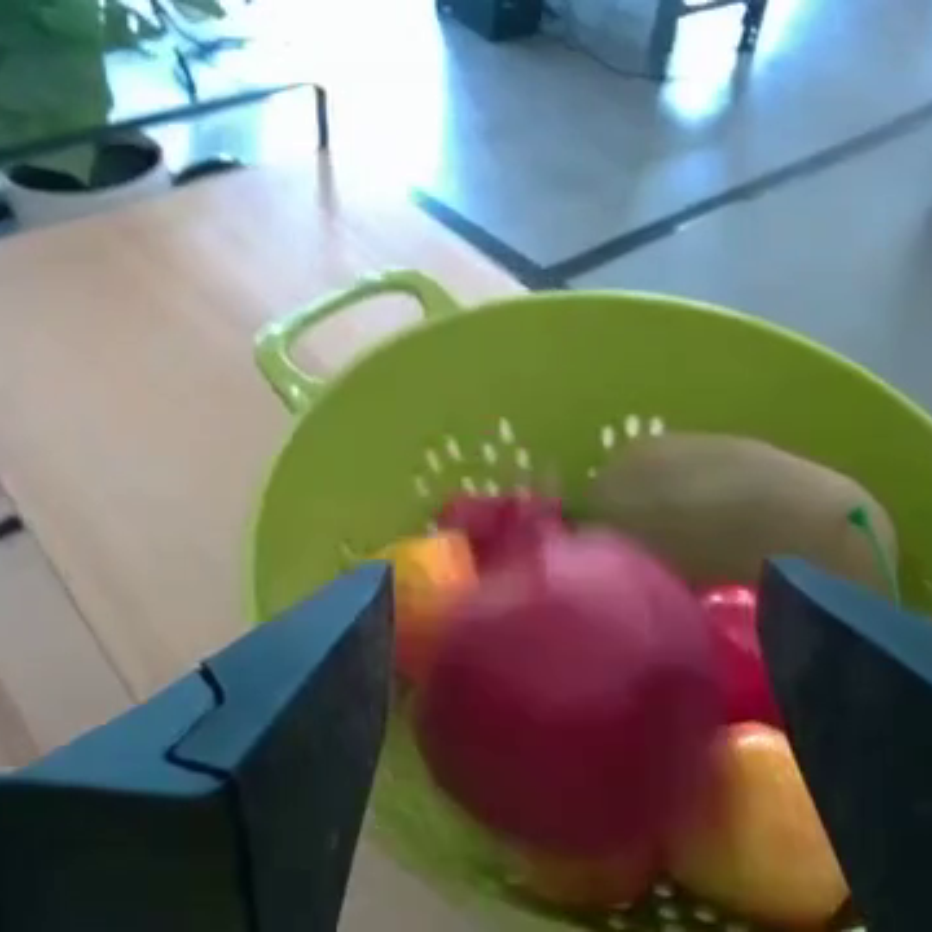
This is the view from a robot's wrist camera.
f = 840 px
If the blurred red fruit seen at (573, 684) were shoved straight toward the brown-green kiwi-like ball, which way would it slide in the camera's view, right or left?
[1] left [2] right
Answer: [2] right
Sweeping your gaze down the frame from its upper edge, which would you notice first, the brown-green kiwi-like ball or the blurred red fruit seen at (573, 684)?
[1] the brown-green kiwi-like ball [2] the blurred red fruit
Answer: [1] the brown-green kiwi-like ball
Would it be wrong to deny that the brown-green kiwi-like ball is to the left of the blurred red fruit seen at (573, 684), from the camera's perspective?
[1] no [2] yes
Answer: [1] no
